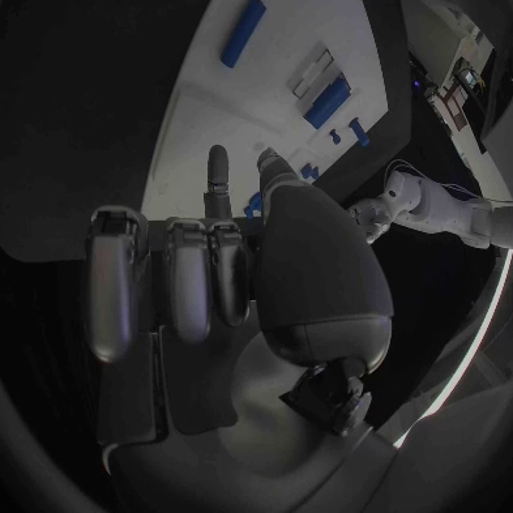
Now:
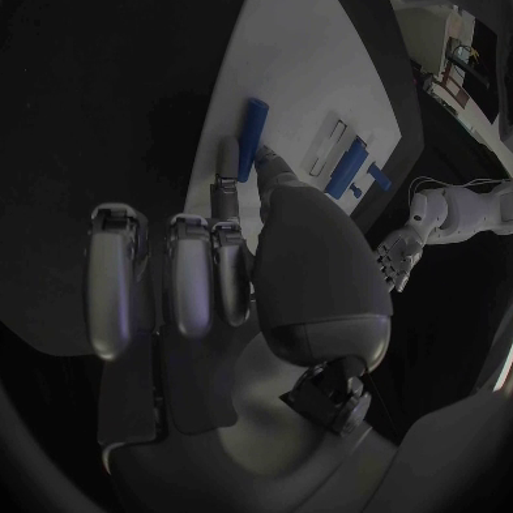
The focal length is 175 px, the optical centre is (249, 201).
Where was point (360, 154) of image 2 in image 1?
[342, 93]
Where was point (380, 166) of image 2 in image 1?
[364, 127]
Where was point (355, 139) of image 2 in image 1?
[340, 75]
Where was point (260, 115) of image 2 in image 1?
[256, 14]
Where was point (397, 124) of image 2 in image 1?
[385, 94]
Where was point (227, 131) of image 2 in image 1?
[226, 22]
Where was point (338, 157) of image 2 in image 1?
[322, 87]
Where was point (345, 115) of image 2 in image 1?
[333, 50]
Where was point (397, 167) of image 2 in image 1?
[381, 142]
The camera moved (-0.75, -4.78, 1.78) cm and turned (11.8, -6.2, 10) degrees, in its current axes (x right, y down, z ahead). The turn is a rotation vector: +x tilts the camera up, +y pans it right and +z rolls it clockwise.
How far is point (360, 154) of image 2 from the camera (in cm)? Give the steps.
Same point in image 1: (342, 93)
Lens distortion: too large to triangulate
Estimated depth ≈ 16.9 cm
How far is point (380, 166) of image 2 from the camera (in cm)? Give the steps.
Same point in image 1: (364, 127)
Lens distortion: too large to triangulate
Estimated depth ≈ 30.0 cm
